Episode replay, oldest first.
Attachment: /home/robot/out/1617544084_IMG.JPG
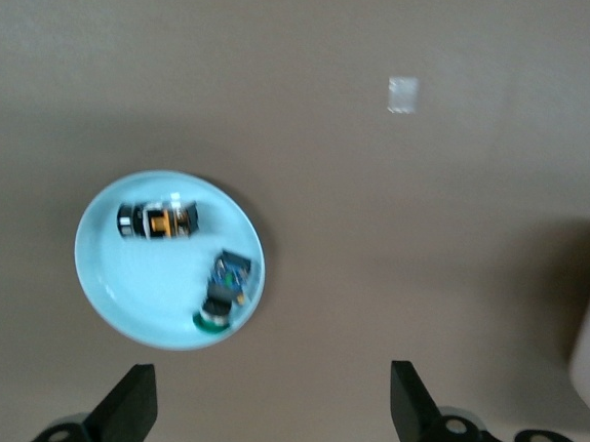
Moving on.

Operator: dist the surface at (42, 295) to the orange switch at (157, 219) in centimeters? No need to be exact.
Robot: 18 centimetres.
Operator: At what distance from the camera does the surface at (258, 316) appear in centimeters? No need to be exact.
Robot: 42 centimetres.
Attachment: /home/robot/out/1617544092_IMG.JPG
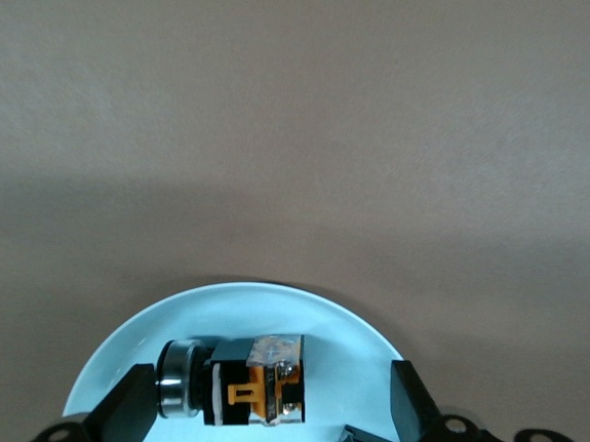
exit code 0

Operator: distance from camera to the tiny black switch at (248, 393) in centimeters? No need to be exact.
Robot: 18 centimetres.
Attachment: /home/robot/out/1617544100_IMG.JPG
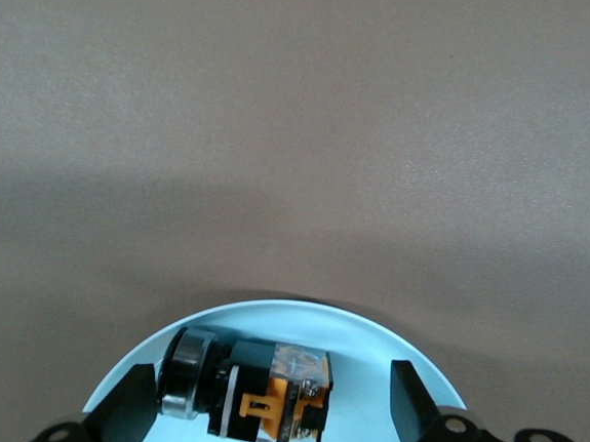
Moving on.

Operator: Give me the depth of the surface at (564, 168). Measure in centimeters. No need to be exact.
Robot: 17 centimetres.
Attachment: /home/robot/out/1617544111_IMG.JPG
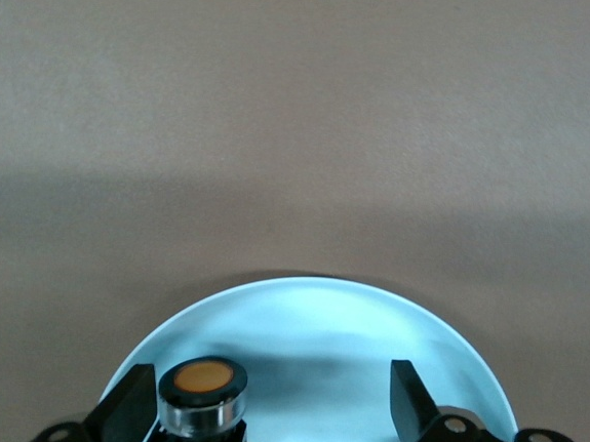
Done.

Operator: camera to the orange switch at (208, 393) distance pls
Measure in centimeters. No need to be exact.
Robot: 15 centimetres.
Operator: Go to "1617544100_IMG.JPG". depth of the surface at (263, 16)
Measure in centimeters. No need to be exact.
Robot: 17 centimetres.
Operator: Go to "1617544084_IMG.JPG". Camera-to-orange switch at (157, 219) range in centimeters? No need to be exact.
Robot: 36 centimetres.
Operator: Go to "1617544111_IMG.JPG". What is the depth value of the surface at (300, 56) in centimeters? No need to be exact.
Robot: 16 centimetres.
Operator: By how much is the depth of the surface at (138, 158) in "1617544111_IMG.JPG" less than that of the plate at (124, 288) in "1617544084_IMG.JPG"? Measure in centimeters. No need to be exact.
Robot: 25 centimetres.
